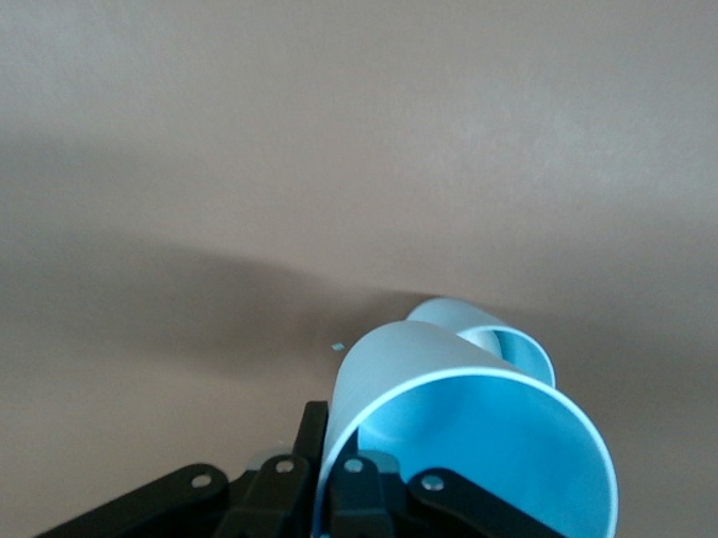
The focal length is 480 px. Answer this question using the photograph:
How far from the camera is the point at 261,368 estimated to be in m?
0.31

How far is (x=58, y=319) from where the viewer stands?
0.958 ft

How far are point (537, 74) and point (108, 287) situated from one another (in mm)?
290

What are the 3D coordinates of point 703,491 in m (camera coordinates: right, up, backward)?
(0.271, -0.175, -0.372)

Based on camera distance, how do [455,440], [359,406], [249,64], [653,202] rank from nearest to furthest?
[359,406]
[455,440]
[249,64]
[653,202]

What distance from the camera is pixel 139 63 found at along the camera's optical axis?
263 mm

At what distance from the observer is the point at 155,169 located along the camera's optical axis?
0.28m

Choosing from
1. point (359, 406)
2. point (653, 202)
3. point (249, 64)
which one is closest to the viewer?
point (359, 406)

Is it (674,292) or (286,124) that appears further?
(674,292)

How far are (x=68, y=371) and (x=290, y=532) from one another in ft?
0.87

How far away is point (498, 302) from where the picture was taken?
1.039ft

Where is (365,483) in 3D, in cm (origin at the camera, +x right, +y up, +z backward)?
(0.1, -5.0, -11.1)

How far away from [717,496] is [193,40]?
1.631ft

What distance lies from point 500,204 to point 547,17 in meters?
0.11

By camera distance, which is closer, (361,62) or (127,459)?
(361,62)

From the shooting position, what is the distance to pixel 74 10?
0.833 feet

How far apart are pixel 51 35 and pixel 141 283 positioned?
5.66 inches

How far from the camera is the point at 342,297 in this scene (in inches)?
12.04

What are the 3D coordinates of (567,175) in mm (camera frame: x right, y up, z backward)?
(132, 59, -301)

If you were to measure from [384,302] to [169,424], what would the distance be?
164 millimetres

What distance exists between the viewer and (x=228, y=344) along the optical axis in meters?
0.31

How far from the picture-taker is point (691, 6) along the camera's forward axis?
0.28 m

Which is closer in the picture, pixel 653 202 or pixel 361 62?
pixel 361 62
